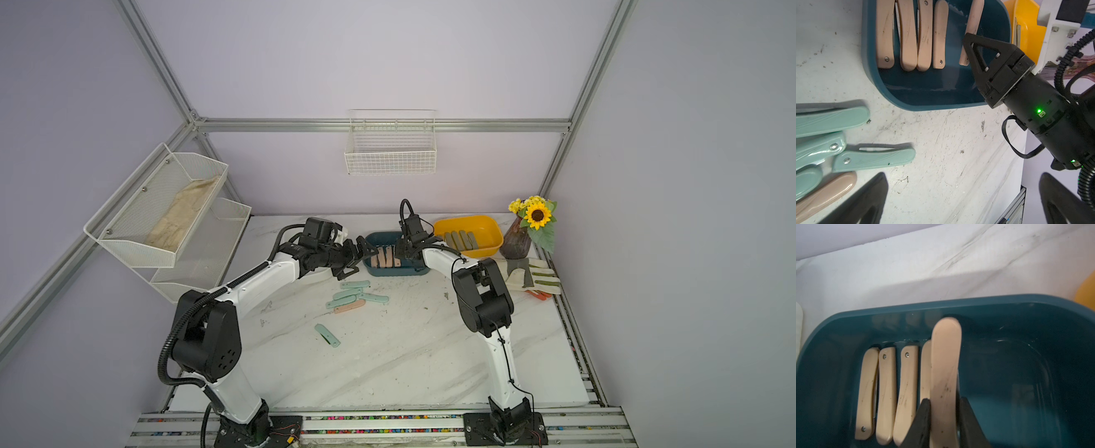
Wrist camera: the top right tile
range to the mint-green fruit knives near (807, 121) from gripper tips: 6.1 inches.
